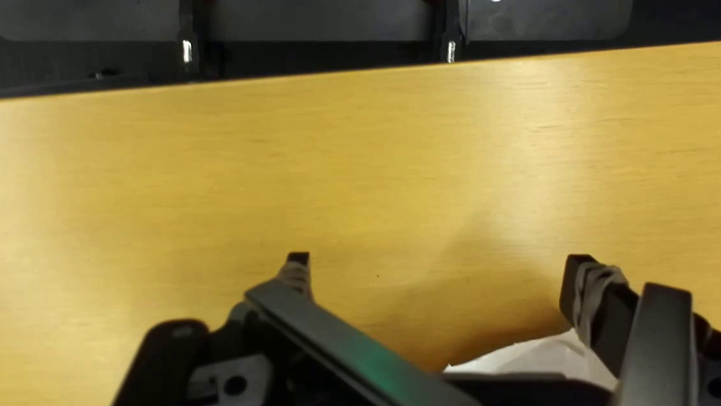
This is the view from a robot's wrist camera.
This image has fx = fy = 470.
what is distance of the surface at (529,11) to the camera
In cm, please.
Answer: 46 centimetres
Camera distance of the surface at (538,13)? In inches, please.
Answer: 18 inches
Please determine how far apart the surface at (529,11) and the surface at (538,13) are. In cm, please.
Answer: 1 centimetre
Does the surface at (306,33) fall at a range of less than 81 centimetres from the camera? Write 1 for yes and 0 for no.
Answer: 1
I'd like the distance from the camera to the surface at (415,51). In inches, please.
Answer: 18 inches
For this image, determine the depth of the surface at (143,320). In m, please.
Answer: 0.37 metres
